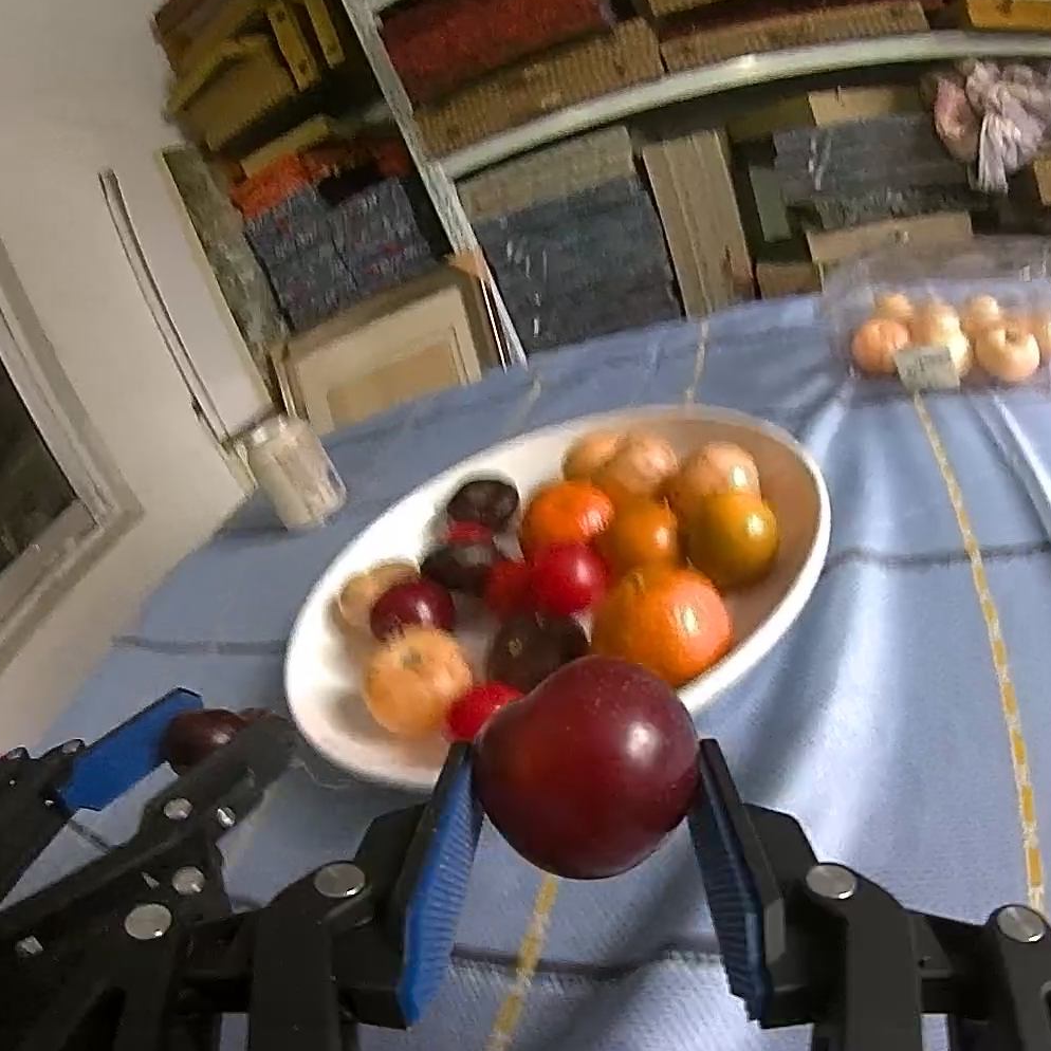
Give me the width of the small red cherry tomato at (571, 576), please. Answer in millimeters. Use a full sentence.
The small red cherry tomato at (571, 576) has a width of 30 mm.

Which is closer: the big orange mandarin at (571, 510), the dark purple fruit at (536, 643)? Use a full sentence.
Comparing the big orange mandarin at (571, 510) with the dark purple fruit at (536, 643), the nearer to the camera is the dark purple fruit.

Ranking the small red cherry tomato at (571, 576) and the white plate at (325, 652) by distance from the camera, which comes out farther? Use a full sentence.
Of the two, the small red cherry tomato at (571, 576) and the white plate at (325, 652), the farther is the white plate.

